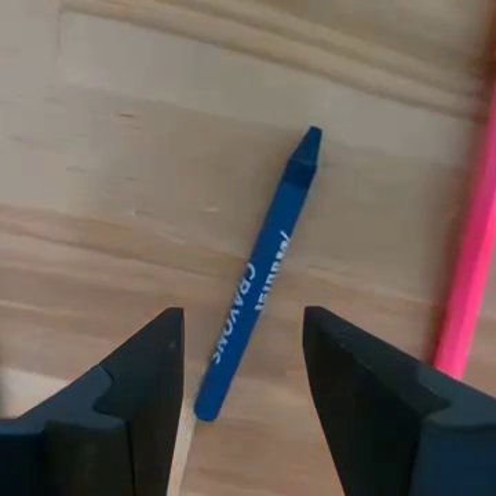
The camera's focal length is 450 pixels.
Operator: Which way should the pink pen @ <484, 194> slide to reach the farther side edge of the photo, left or right?
Robot: left
Operator: If the arm picks up objects in order from the right of the image to the left, which does it grab first, the pink pen @ <484, 194> or the short blue crayon @ <261, 284>?
Robot: the pink pen
Operator: In image coordinates where y increases downward, which object has the smaller y value: the pink pen @ <484, 194> or the short blue crayon @ <261, 284>?
Robot: the pink pen
